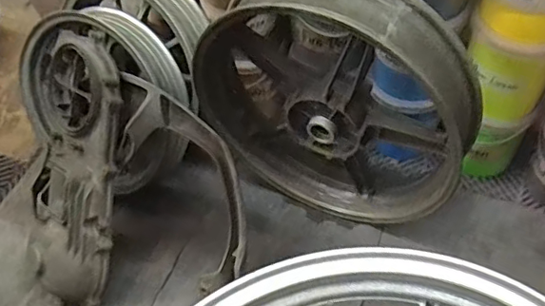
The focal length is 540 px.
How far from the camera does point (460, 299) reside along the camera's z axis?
351mm

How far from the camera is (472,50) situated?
86.9 cm

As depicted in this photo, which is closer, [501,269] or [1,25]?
[501,269]

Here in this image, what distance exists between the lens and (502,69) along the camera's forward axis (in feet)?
2.769

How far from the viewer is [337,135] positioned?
2.922 ft

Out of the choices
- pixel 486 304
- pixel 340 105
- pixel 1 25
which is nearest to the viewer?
pixel 486 304

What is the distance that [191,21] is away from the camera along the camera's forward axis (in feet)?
3.342

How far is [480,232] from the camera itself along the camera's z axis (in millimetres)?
978

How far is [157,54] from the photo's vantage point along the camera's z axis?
3.251 feet

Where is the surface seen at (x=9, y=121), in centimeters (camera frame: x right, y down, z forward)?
(-58.2, -6.4, 129.9)

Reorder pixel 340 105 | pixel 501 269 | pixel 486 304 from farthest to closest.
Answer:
pixel 501 269 > pixel 340 105 > pixel 486 304

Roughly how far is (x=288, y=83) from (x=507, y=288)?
60.9 centimetres

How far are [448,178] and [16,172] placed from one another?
87.4 centimetres

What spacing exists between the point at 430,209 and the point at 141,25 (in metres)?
0.608

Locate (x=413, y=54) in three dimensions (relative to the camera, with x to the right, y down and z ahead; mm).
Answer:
(192, -131, 733)

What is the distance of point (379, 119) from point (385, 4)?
18.3cm

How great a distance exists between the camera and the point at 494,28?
806 millimetres

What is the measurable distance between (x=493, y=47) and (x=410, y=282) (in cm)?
58.4

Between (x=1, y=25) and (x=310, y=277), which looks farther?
(x=1, y=25)

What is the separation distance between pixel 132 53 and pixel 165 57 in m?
0.054

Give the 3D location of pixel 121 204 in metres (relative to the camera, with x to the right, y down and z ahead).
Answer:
(-0.290, 0.105, 1.087)

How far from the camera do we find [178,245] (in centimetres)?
103.8

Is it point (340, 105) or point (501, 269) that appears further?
point (501, 269)
